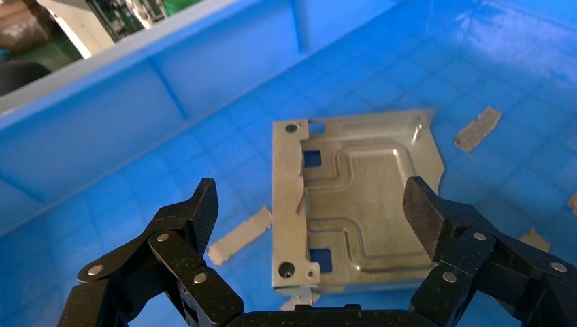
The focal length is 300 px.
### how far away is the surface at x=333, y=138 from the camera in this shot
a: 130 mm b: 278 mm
b: 278 mm

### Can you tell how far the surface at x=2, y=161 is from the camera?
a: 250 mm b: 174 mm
a: 250 mm

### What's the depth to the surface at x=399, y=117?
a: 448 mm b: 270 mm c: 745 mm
b: 270 mm

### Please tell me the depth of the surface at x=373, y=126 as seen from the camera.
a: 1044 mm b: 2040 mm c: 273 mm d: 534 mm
c: 273 mm

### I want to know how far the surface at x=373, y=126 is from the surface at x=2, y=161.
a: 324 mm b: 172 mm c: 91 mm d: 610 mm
a: 324 mm

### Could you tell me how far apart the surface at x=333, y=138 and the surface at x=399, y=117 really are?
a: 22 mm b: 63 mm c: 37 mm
b: 63 mm

